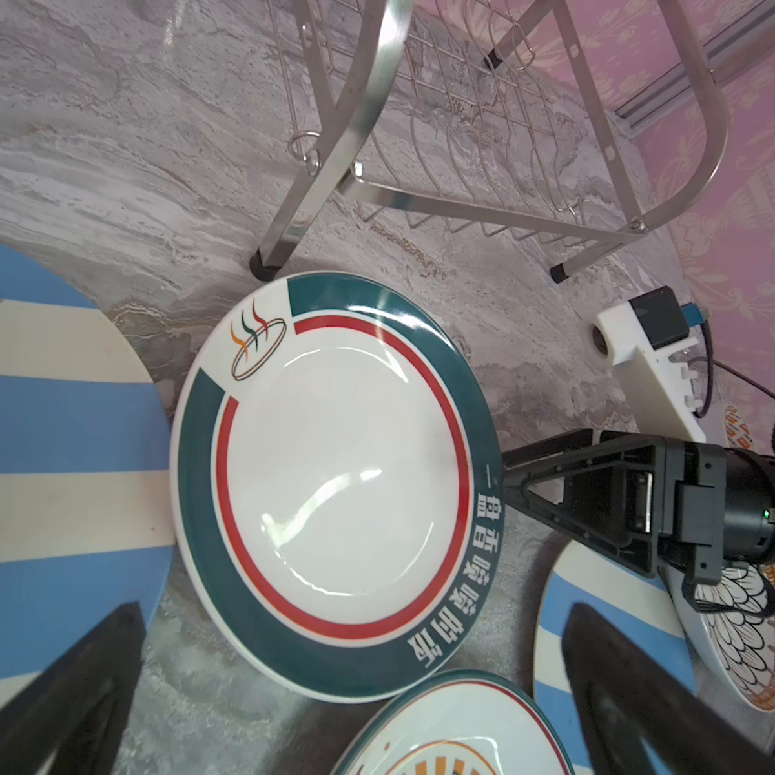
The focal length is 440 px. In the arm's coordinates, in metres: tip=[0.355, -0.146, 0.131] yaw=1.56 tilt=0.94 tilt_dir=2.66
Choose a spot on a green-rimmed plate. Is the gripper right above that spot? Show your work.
Green-rimmed plate: at (338, 466)
Where the gripper would land: (217, 594)
Offset right in the image ≈ 0.067 m
Offset up in the image ≈ 0.055 m
Image right, in the arm's axes = (cos(yaw), sin(yaw)) = (cos(1.56), sin(1.56)) = (0.011, 1.000)
Image up, in the arm's axes = (-sin(yaw), cos(yaw)) = (-1.000, 0.011)
Move = offset right × image right + offset up × image up = 0.067 × (0.011, 1.000) + 0.055 × (-1.000, 0.011) = (-0.054, 0.068) m
Target = tip + move = (0.355, -0.146) + (-0.054, 0.068) = (0.301, -0.078) m
Length of the move = √((-0.054)² + 0.068²) = 0.087 m
Lined up (within 0.02 m)? 0.087 ≥ 0.02, so no
